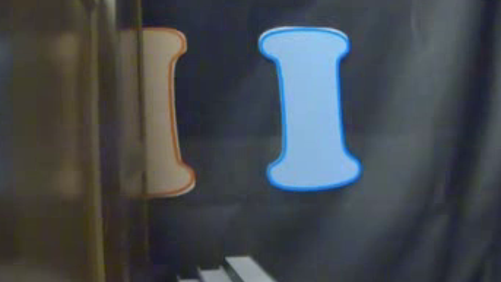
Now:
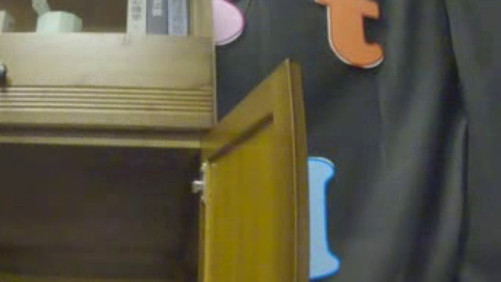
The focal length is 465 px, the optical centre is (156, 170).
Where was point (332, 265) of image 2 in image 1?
[350, 170]
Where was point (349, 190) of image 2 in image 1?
[372, 71]
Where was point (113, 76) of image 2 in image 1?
out of view
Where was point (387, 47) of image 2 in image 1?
out of view
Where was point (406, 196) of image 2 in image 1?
[446, 85]
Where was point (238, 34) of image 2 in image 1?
out of view
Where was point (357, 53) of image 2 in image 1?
out of view
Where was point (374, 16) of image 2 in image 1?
out of view
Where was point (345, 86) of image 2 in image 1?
out of view
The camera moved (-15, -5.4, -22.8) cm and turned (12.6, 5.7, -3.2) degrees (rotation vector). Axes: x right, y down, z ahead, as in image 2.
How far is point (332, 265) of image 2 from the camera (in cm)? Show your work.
In image 1: (350, 170)
Lens distortion: too large to triangulate
Depth ≈ 99.5 cm
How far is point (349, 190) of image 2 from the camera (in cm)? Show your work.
In image 1: (372, 71)
Lens distortion: too large to triangulate
Depth ≈ 105.0 cm
